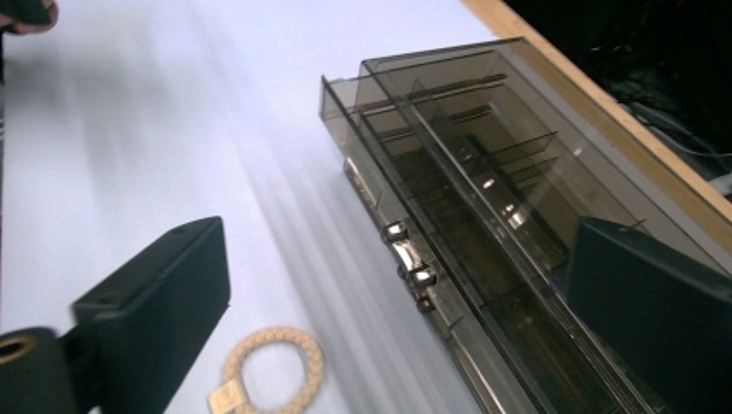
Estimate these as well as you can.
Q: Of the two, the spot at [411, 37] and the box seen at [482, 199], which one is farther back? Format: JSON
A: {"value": "spot at [411, 37]"}
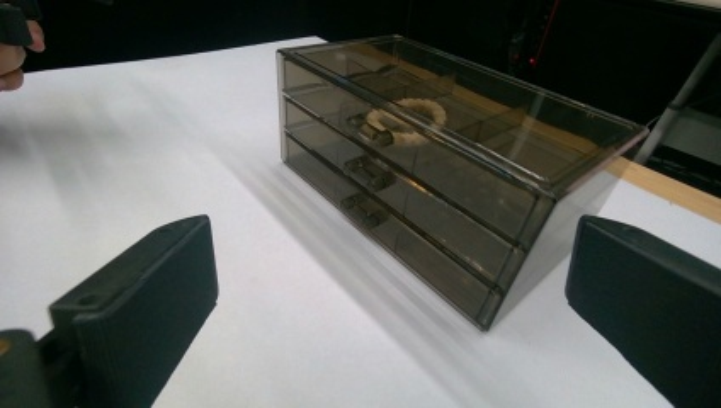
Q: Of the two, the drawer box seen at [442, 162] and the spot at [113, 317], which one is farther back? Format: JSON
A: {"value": "drawer box seen at [442, 162]"}
